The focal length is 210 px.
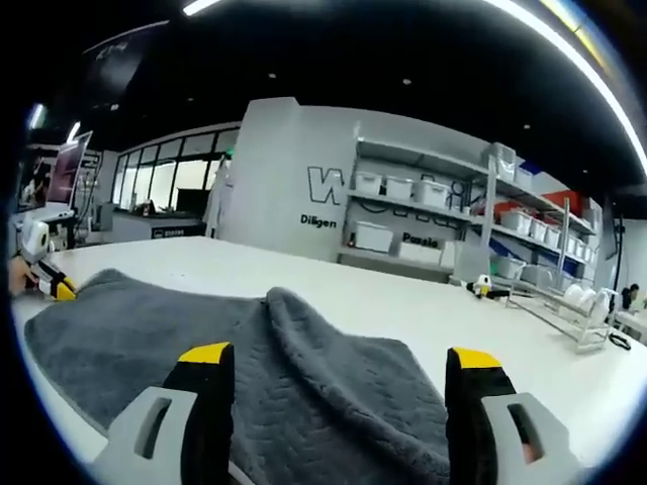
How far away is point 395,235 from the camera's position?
257.5cm

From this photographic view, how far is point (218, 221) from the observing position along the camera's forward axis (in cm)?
247.2

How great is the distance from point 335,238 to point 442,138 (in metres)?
2.036

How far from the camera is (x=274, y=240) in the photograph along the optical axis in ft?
8.878

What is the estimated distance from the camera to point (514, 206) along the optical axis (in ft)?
7.509

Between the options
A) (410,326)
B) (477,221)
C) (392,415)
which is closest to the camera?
(392,415)

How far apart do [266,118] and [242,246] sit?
94.20 inches

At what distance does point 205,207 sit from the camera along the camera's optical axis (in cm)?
315.0

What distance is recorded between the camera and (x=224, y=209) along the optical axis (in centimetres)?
252.5

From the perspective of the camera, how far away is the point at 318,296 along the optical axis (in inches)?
20.11

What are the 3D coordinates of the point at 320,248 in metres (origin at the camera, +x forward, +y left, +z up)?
(2.685, 0.198, 0.055)

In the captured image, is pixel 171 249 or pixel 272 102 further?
pixel 272 102

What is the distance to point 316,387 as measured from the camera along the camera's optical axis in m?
0.177

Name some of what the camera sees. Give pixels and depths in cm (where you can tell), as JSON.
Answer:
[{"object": "wire rack", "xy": [560, 303]}, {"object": "towel", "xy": [152, 344]}, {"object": "shelf", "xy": [425, 217], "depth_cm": 249.2}]

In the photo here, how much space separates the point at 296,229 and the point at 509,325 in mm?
2518

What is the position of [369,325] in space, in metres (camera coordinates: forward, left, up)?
(0.389, -0.063, -0.141)

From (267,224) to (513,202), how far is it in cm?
355.5

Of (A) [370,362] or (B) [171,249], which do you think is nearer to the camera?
(A) [370,362]
